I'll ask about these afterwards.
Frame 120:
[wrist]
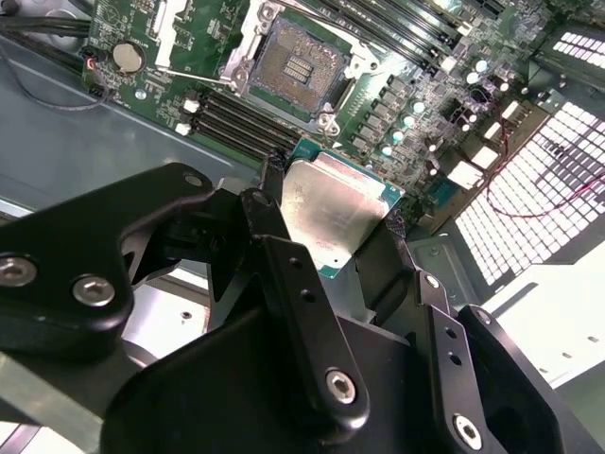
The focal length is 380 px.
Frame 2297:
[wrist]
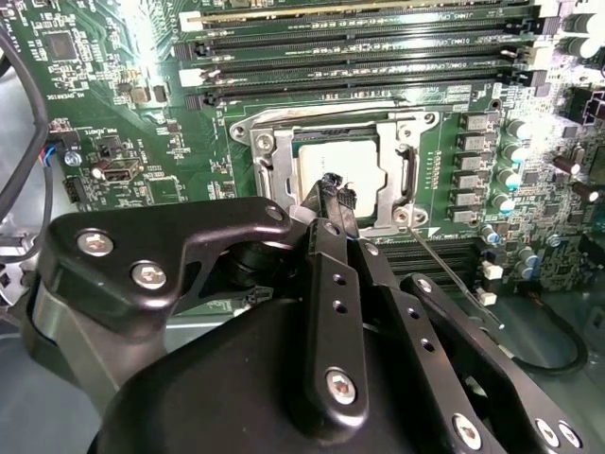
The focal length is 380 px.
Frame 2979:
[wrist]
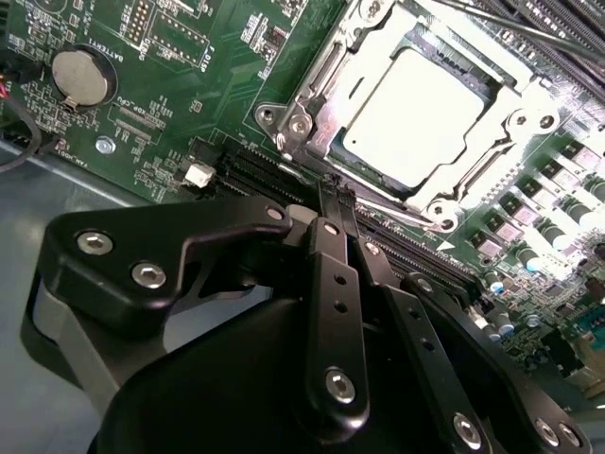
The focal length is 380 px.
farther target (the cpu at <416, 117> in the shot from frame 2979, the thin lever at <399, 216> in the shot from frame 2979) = The thin lever.
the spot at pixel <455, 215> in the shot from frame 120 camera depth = 305 mm.
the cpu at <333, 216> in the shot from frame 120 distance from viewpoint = 145 mm.
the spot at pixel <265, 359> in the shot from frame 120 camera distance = 71 mm.
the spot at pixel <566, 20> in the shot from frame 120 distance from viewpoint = 247 mm.
